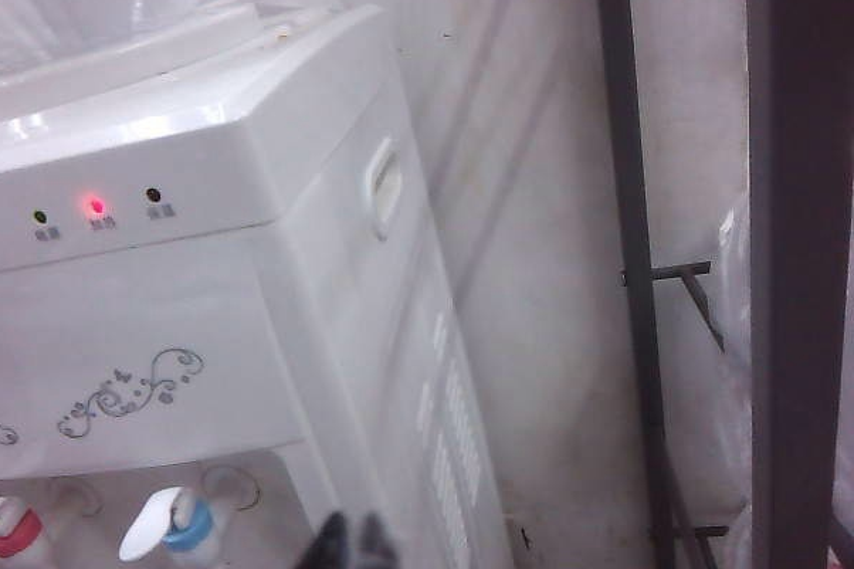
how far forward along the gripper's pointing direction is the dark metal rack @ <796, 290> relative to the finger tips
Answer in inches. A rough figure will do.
~5 in
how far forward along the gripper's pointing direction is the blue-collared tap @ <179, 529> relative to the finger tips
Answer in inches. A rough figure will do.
~5 in
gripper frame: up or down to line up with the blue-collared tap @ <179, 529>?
down
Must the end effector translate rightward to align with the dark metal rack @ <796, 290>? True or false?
true
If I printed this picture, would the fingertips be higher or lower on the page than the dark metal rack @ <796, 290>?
lower
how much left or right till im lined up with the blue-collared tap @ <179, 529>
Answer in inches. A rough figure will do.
4 in to the left
